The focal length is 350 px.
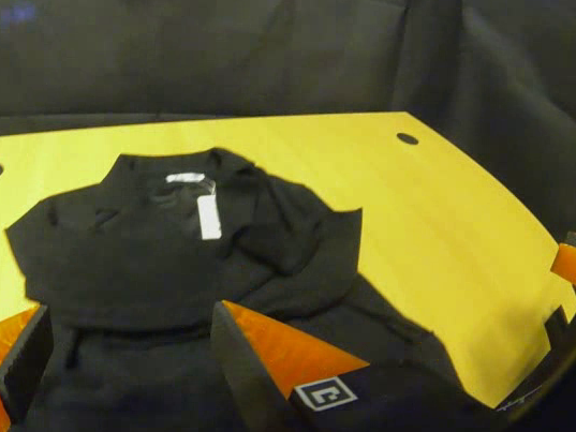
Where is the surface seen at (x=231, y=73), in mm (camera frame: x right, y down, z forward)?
(-103, -342, 665)

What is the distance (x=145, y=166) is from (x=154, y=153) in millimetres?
60

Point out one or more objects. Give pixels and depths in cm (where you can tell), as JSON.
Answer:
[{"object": "white neck label", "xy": [205, 214], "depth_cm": 39.6}, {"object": "black garment", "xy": [174, 257], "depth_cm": 31.0}, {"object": "wooden desk", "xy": [440, 225]}]

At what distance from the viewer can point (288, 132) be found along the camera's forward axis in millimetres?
642

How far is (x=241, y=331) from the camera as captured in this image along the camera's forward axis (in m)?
0.124

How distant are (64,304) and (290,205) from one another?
0.935ft

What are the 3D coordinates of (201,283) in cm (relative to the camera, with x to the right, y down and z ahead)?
(-7.2, 6.8, 28.8)

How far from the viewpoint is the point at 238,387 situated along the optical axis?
0.354 ft

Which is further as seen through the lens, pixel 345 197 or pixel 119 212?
pixel 345 197

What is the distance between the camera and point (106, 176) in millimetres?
399

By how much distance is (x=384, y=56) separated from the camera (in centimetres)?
74.1

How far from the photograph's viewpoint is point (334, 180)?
0.533 metres

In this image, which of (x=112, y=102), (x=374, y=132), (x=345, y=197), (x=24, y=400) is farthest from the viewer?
(x=374, y=132)

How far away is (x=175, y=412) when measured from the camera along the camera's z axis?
21.2 cm

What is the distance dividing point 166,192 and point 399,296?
0.328m

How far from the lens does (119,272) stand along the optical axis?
10.61 inches

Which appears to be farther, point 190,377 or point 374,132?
point 374,132

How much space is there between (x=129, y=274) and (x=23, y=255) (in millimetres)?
127
